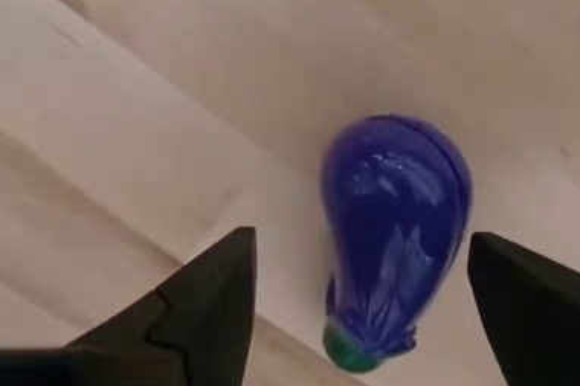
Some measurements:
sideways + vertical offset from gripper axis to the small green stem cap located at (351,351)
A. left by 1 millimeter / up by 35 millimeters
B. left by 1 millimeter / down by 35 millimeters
B

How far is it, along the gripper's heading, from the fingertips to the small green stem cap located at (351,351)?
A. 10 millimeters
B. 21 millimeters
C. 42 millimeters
A

